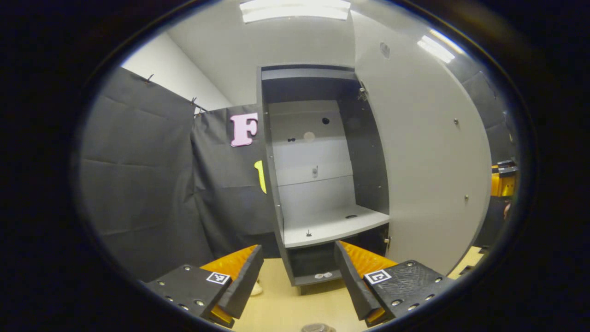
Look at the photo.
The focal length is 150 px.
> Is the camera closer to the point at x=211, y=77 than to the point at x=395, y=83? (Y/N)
N
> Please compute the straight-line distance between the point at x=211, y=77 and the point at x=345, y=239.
Approximately 287.8 centimeters
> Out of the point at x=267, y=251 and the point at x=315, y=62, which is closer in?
The point at x=315, y=62
